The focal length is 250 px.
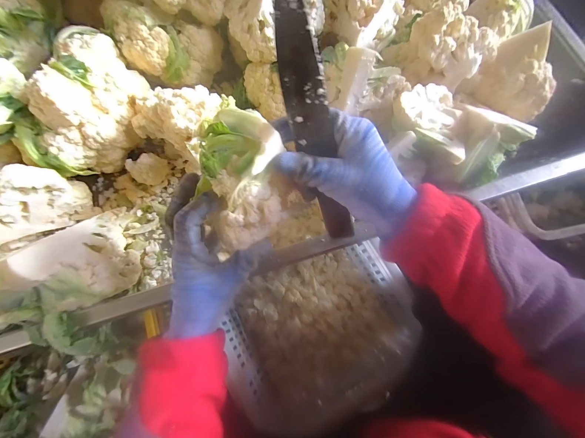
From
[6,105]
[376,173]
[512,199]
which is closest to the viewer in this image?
[376,173]

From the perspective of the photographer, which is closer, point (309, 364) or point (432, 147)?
point (432, 147)

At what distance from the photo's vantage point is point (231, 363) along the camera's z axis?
457 mm

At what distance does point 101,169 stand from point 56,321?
8.26 inches

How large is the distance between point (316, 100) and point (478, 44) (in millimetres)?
264

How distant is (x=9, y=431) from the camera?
16.57 inches

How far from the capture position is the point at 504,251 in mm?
203

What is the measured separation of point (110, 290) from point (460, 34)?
0.52 metres

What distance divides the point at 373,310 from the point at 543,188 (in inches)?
19.69

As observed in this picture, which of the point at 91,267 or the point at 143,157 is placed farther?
the point at 143,157

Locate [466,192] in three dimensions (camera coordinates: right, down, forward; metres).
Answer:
(0.212, -0.033, 0.310)

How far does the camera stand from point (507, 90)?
314 mm

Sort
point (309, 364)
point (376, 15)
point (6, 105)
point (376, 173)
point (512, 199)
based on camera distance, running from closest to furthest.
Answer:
point (376, 173), point (6, 105), point (376, 15), point (512, 199), point (309, 364)

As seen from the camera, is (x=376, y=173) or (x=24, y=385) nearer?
(x=376, y=173)

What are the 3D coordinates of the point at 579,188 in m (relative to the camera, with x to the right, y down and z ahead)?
(0.664, -0.071, 0.588)

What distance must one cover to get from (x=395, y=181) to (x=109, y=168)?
395 millimetres

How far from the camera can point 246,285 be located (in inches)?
25.86

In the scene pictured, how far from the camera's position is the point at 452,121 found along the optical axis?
30.0cm

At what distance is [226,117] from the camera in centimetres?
22.8

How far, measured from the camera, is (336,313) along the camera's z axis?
57.9 centimetres

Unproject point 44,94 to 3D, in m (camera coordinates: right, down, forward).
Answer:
(-0.253, -0.128, 0.260)

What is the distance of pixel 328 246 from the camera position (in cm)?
31.4

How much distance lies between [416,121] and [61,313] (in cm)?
45.9
